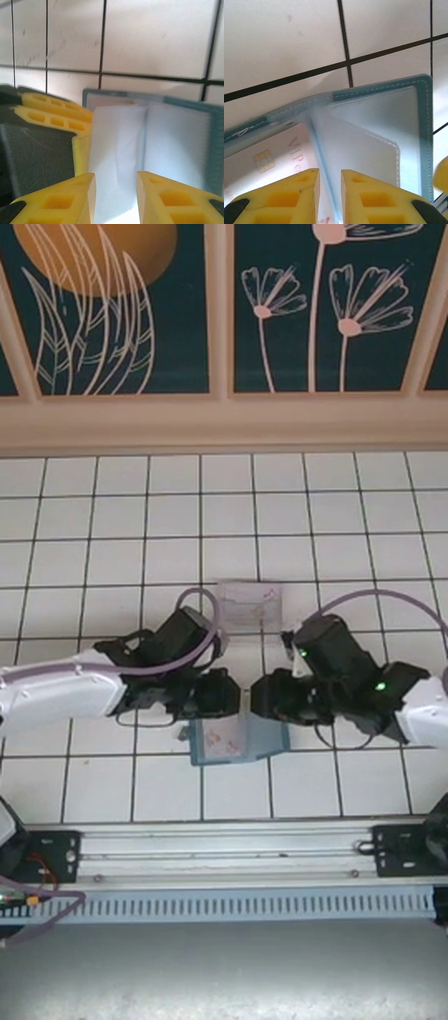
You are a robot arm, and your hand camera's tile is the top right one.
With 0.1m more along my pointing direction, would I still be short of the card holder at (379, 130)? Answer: no
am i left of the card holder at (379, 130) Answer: yes
